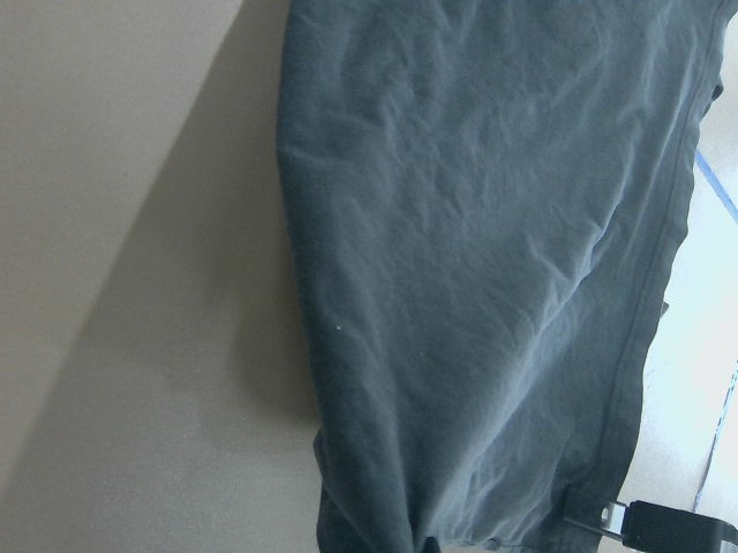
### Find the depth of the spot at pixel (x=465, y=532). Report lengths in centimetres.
About 30.6 cm

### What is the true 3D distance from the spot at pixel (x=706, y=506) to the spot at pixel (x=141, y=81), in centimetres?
About 61.7 cm

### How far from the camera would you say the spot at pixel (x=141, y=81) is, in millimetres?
About 191 mm

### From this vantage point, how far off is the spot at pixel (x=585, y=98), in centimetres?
About 33.3 cm

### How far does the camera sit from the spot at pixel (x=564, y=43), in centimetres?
About 31.5 cm

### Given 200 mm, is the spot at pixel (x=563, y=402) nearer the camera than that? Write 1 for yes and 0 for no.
0

